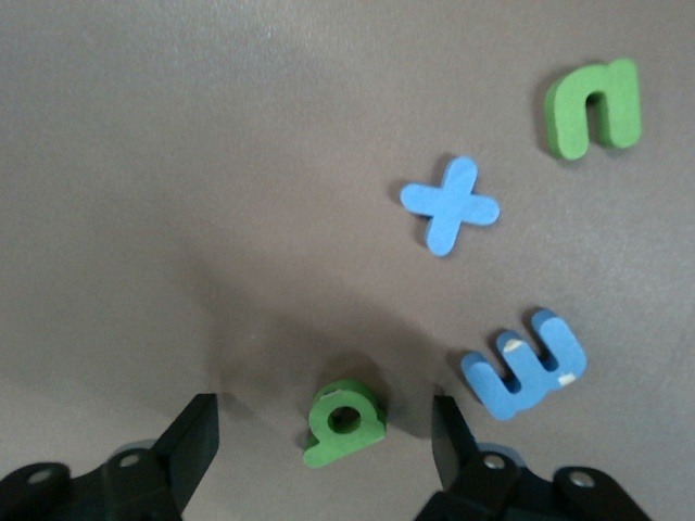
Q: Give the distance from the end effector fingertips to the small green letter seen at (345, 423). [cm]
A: approx. 1.7 cm
